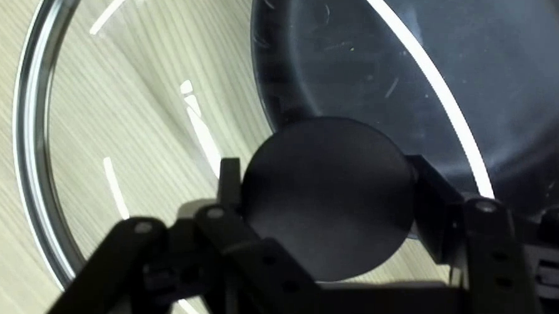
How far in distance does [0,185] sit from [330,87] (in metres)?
0.27

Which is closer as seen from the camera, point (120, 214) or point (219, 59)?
point (219, 59)

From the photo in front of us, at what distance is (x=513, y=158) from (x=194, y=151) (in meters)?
0.24

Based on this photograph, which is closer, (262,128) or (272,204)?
(272,204)

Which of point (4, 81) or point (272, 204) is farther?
point (4, 81)

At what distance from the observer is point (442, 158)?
1.190 ft

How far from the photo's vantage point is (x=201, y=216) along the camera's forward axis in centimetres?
12.0

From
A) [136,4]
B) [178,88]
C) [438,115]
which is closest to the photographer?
[136,4]

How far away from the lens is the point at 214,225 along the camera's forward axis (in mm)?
115

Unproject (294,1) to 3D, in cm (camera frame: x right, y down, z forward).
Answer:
(1.0, -10.7, 31.0)

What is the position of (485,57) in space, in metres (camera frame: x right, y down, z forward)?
(0.146, -0.072, 0.338)

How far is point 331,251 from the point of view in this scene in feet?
0.50

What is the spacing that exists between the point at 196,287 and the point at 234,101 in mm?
231

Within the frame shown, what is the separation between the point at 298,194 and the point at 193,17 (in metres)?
0.21

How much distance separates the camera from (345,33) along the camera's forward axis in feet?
1.06

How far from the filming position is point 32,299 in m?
0.38

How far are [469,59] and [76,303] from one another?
1.050 feet

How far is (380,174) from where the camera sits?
0.15 m

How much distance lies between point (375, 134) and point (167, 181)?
0.23 metres

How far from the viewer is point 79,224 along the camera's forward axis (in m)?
0.36

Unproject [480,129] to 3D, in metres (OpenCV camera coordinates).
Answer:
(0.150, -0.021, 0.357)

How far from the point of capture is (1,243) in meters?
0.36

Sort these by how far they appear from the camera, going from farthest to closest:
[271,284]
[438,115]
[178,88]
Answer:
[438,115]
[178,88]
[271,284]
